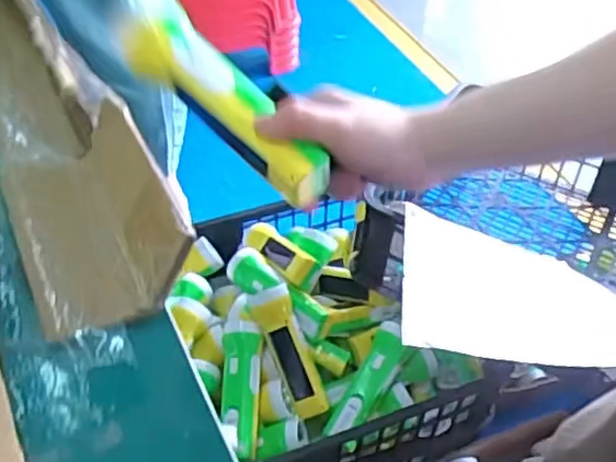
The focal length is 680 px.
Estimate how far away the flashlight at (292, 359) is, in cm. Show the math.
Edge pixels: (264, 289), (313, 417)
Actual span ≈ 17.2 cm
Apparent span = √((313 − 264)² + (417 − 289)²) = 137 px
Distance from the camera = focal length × actual span ÷ apparent span = 680 × 17.2 ÷ 137 = 85.4 cm
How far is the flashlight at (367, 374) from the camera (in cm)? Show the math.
Edge pixels: (396, 321), (334, 434)
Actual span ≈ 16.2 cm
Apparent span = √((396 − 334)² + (434 − 321)²) = 129 px
Distance from the camera = focal length × actual span ÷ apparent span = 680 × 16.2 ÷ 129 = 85.4 cm
